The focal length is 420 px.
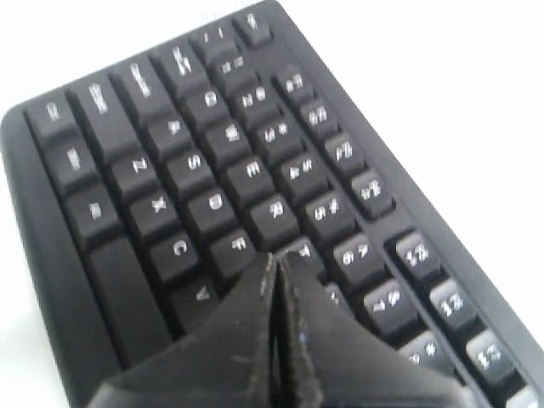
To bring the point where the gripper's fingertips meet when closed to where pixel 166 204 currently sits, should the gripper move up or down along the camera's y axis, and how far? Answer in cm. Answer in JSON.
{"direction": "up", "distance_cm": 2.7}

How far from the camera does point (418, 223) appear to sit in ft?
0.52

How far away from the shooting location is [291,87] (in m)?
0.18

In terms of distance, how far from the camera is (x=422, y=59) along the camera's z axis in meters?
0.21

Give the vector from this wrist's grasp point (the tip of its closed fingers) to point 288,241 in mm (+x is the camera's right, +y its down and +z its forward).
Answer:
(5, -14, 34)

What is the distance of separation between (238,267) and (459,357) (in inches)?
3.10

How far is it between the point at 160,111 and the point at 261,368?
13.7cm

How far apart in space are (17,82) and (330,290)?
0.18 m

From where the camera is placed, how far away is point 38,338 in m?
0.16

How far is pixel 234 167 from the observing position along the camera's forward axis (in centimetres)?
16.4

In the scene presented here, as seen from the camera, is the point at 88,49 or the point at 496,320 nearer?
the point at 496,320

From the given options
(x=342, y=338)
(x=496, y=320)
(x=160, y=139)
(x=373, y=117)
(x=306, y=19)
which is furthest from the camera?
(x=306, y=19)

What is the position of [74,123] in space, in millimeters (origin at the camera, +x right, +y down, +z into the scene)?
(-80, -26, 172)

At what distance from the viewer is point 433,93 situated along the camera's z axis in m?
0.20

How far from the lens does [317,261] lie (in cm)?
14.9

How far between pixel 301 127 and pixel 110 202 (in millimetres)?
81

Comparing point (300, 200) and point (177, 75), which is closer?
point (300, 200)

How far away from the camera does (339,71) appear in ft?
0.69

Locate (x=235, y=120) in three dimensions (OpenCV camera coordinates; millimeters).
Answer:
(-15, -28, 176)

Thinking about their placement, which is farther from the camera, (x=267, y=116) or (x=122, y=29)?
(x=122, y=29)

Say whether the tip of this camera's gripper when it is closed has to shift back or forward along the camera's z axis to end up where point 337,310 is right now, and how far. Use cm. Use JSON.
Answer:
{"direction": "back", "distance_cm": 3.6}

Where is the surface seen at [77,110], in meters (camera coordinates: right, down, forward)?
(-0.081, -0.032, 0.177)

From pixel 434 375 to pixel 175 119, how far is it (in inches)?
5.55

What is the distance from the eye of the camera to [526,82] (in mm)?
207

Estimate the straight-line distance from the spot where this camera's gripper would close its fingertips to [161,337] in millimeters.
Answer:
45

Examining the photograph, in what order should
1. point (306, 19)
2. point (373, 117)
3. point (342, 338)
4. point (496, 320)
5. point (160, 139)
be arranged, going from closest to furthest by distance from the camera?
point (342, 338)
point (496, 320)
point (160, 139)
point (373, 117)
point (306, 19)

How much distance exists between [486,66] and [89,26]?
203 millimetres
